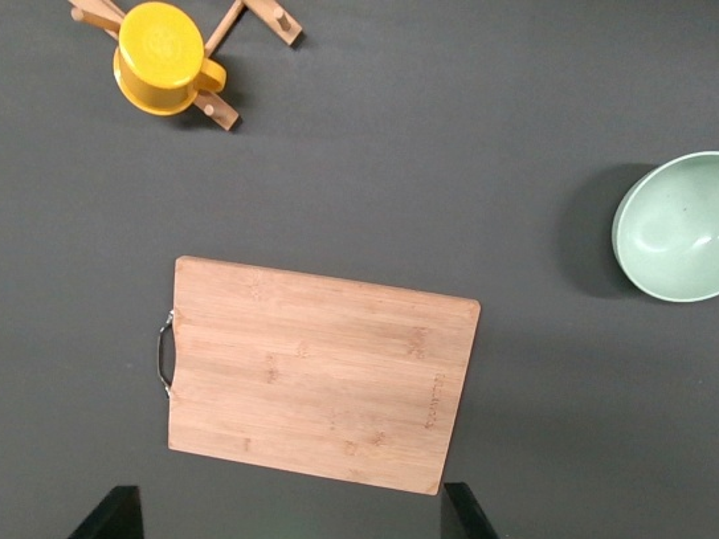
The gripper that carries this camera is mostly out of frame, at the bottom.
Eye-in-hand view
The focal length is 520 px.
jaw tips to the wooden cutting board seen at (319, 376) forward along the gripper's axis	41 cm.
